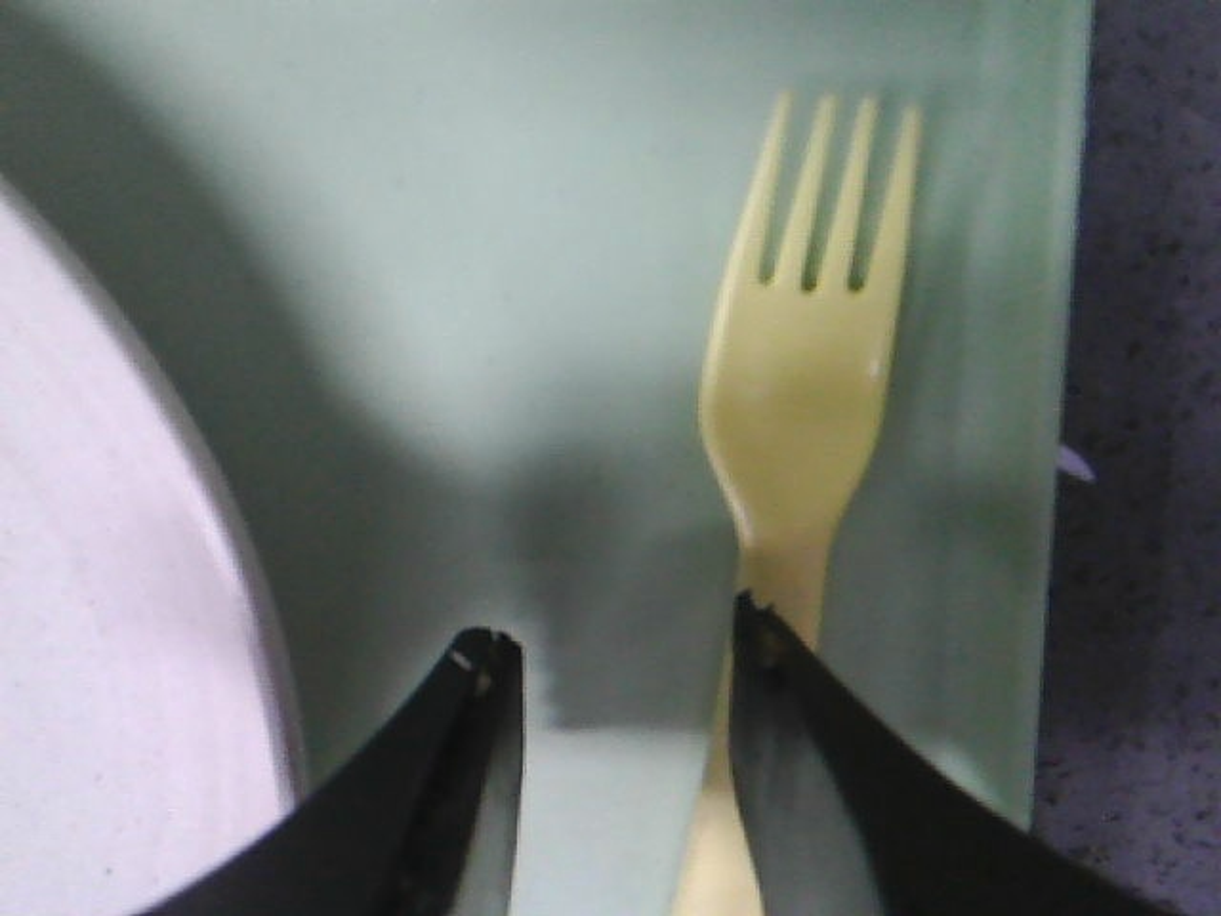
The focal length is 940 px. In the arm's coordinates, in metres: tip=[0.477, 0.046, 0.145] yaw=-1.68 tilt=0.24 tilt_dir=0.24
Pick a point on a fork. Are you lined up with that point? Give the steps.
Fork: pixel (794, 380)
Going straight down, the gripper lands at: (639, 629)
Gap right in the image ≈ 0.022 m
Gap up in the image ≈ 0.037 m
Image right, in the arm's axes = (cos(yaw), sin(yaw)) = (cos(-1.68), sin(-1.68)) = (-0.109, -0.994)
Image up, in the arm's axes = (-sin(yaw), cos(yaw)) = (0.994, -0.109)
Move = gap right × image right + gap up × image up = 0.022 × (-0.109, -0.994) + 0.037 × (0.994, -0.109) = (0.034, -0.026) m
Target = tip + move = (0.477, 0.046) + (0.034, -0.026) = (0.511, 0.020) m
Distance to move = √(0.034² + (-0.026)²) = 0.043 m
Lined up (within 0.02 m)? 0.043 ≥ 0.02, so no
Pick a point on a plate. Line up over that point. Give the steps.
Plate: pixel (145, 710)
Going straight down, the gripper lands at: (639, 629)
Gap right in the image ≈ -0.074 m
Gap up in the image ≈ -0.011 m
Image right, in the arm's axes = (cos(yaw), sin(yaw)) = (cos(-1.68), sin(-1.68)) = (-0.109, -0.994)
Image up, in the arm's axes = (-sin(yaw), cos(yaw)) = (0.994, -0.109)
Move = gap right × image right + gap up × image up = -0.074 × (-0.109, -0.994) + (-0.011) × (0.994, -0.109) = (-0.003, 0.075) m
Target = tip + move = (0.477, 0.046) + (-0.003, 0.075) = (0.474, 0.121) m
Distance to move = √((-0.003)² + 0.075²) = 0.075 m
Lined up before moving (within 0.02 m)? 0.075 ≥ 0.02, so no
